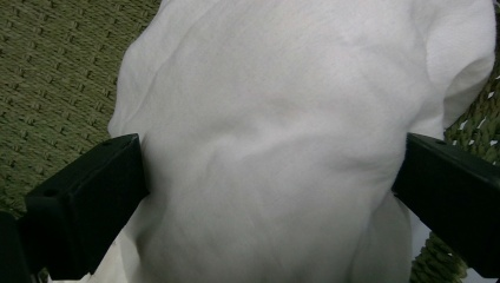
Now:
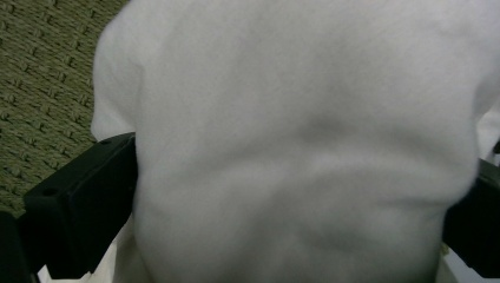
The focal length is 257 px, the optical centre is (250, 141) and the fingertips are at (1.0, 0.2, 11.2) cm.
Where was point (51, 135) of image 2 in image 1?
[70, 137]
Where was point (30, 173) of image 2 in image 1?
[51, 171]
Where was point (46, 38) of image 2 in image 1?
[68, 55]
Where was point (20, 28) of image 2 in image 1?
[47, 47]
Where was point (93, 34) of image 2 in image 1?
[109, 51]
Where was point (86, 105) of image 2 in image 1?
[101, 111]
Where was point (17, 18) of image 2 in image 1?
[44, 38]
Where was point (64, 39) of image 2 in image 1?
[83, 55]
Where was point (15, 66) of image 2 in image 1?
[42, 79]
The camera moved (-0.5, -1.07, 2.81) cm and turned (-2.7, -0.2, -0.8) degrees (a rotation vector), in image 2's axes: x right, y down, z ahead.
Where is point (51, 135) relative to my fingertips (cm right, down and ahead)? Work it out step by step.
Same point in image 1: (70, 137)
Lens distortion: small
Corrected for the turn = (70, 137) rotated by (2.7, 0.2, 0.8) degrees = (71, 122)
Disparity in x = 71 − 51 = 20 px
Pixels from centre = 71 − 250 = -179 px
Depth = (focal length × move right − pixels from centre × move ahead) ÷ disparity = (257 × (-0.5) − (-179) × 2.81) ÷ 20 = (-128.5 − (-502.99)) ÷ 20 = 374.49 ÷ 20 = 18.7 cm
Right of the camera ≈ -14.6 cm
Down from the camera ≈ -0.5 cm
Offset = (right, down, depth) − fingertips = (-14.6, -0.5, 18.7) − (1.0, 0.2, 11.2) = (-15.6, -0.7, 7.5) cm
Would the fingertips close on that exact spot? no
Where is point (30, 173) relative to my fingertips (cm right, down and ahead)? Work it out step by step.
Same point in image 1: (51, 171)
Lens distortion: small
Corrected for the turn = (51, 171) rotated by (2.7, 0.2, 0.8) degrees = (53, 156)
Disparity in x = 53 − 30 = 23 px
Pixels from centre = 53 − 250 = -197 px
Depth = (focal length × move right − pixels from centre × move ahead) ÷ disparity = (257 × (-0.5) − (-197) × 2.81) ÷ 23 = (-128.5 − (-553.57)) ÷ 23 = 425.07 ÷ 23 = 18.5 cm
Right of the camera ≈ -16.0 cm
Down from the camera ≈ 2.4 cm
Offset = (right, down, depth) − fingertips = (-16.0, 2.4, 18.5) − (1.0, 0.2, 11.2) = (-17.0, 2.2, 7.3) cm
Would the fingertips close on that exact spot? no
